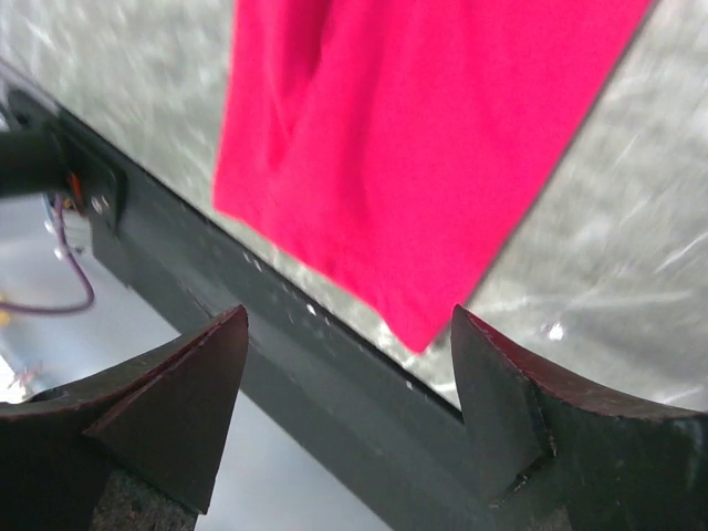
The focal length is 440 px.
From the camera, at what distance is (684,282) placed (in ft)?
0.54

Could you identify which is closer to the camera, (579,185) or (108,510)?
(108,510)

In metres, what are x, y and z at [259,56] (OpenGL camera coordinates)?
(-0.058, 0.116, -0.243)

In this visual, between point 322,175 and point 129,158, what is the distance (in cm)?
22.6

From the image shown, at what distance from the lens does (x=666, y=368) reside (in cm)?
17.6

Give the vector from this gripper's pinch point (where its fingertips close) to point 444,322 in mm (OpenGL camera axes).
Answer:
(47, -12, -76)

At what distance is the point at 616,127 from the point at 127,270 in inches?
16.10

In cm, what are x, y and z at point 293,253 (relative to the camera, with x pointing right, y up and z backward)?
(-4.0, 0.5, -25.2)

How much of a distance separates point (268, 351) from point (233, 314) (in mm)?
197

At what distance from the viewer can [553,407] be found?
0.222ft

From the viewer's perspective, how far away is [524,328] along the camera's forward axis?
0.675 ft

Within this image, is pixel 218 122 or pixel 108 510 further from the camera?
pixel 218 122

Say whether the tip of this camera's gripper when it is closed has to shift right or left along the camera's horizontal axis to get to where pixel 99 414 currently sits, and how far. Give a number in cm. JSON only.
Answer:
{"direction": "left", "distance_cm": 3.6}

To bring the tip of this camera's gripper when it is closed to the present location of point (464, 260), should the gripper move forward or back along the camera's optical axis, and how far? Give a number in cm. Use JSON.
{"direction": "forward", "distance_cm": 6.1}

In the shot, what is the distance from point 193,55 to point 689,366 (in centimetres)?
31.9

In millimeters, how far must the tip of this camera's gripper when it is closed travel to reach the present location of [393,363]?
121

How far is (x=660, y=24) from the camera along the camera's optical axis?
14.7 cm

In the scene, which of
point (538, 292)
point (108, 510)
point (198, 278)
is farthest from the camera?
point (198, 278)

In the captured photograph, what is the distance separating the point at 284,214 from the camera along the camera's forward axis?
247 millimetres

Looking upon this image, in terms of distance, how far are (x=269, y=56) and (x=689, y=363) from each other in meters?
0.24

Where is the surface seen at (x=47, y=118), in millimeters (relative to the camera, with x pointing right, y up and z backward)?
(-297, 136, -404)

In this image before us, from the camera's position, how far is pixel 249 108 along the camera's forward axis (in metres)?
0.26

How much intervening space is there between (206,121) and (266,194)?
0.08m

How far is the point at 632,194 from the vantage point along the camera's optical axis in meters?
0.17

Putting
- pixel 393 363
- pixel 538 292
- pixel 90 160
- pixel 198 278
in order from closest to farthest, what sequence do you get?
pixel 538 292
pixel 393 363
pixel 198 278
pixel 90 160

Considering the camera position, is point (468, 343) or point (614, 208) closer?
point (468, 343)

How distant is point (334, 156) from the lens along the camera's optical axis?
22.0 centimetres
